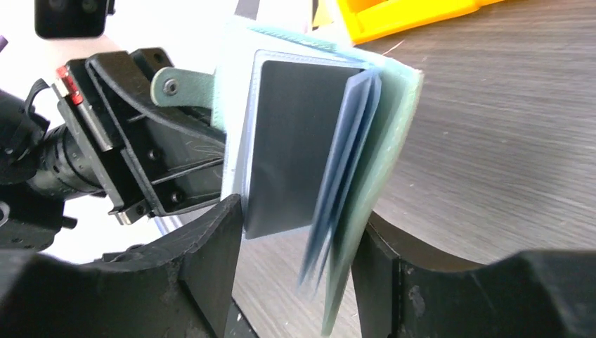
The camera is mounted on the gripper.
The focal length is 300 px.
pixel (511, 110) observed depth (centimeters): 22.5
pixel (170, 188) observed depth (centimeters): 18.9
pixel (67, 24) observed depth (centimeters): 17.1
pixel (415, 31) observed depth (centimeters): 29.9
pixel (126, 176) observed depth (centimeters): 18.4
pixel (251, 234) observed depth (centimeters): 9.5
